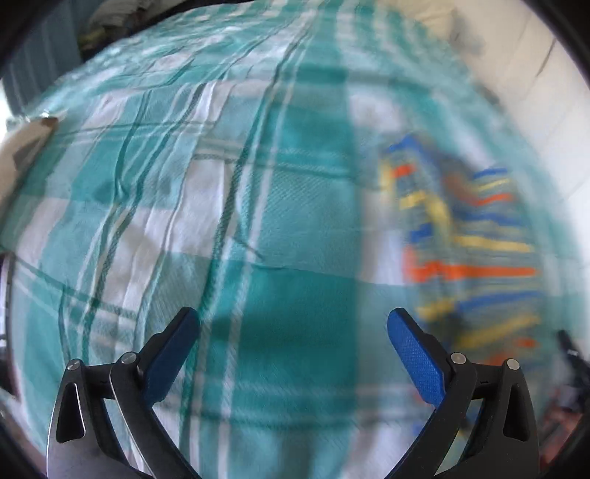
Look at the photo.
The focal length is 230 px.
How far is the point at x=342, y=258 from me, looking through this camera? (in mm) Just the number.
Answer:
139
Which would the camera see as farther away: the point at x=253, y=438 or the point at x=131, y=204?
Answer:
point at x=131, y=204
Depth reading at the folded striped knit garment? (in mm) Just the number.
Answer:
137
